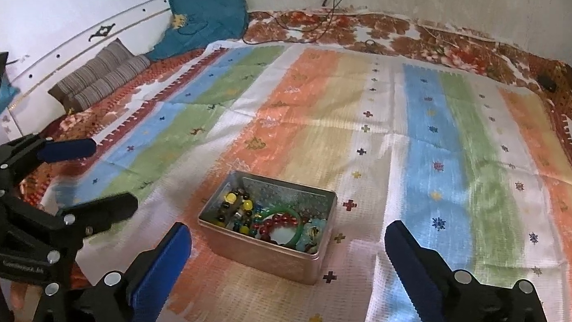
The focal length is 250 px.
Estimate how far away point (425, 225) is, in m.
0.31
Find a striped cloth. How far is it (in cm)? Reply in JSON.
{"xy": [436, 144], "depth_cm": 42.5}
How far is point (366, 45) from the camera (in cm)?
80.1
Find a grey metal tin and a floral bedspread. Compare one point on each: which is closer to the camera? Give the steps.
Grey metal tin: pixel (260, 253), depth ~ 25.1 cm
Floral bedspread: pixel (334, 29), depth ~ 89.8 cm
Compare the depths: 25.1 < 89.8
Closer to the camera: grey metal tin
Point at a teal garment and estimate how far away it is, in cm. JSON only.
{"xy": [206, 11], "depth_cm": 95.6}
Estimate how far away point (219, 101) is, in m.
0.57
